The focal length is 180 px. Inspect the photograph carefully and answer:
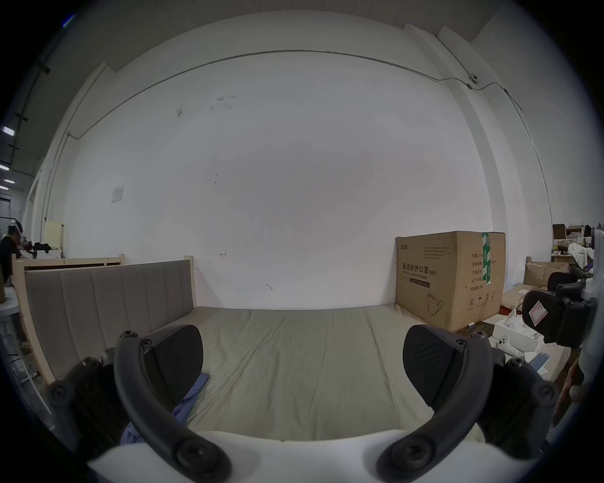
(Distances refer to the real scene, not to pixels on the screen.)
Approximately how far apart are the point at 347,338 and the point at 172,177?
5.669 ft

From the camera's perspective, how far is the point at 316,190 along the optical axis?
1250 millimetres

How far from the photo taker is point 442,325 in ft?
2.18

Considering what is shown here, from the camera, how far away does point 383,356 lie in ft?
1.81

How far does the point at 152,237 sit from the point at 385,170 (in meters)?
2.02

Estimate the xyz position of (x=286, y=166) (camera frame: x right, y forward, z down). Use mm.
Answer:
(-117, 1253, -550)

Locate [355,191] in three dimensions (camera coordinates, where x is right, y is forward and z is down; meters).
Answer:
(0.390, 1.254, -0.369)

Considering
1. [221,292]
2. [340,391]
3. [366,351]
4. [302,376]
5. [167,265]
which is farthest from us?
[221,292]

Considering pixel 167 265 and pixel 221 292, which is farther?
pixel 221 292

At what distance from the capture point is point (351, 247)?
1.24 metres

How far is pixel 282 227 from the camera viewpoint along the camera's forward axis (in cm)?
123.5

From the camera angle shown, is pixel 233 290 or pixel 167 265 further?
pixel 233 290

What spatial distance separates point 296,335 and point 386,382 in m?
0.49

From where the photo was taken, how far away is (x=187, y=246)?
3.972 feet

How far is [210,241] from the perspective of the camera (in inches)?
47.94

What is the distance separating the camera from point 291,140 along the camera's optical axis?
49.73 inches

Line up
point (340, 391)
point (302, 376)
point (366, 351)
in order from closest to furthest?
point (340, 391) → point (302, 376) → point (366, 351)

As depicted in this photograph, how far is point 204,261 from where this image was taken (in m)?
1.21

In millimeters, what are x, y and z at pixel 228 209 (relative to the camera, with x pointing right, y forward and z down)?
(-532, 1231, -237)

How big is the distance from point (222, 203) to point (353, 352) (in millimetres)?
1242

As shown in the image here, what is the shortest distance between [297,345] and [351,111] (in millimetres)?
1764

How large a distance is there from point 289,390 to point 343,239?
100.0 centimetres
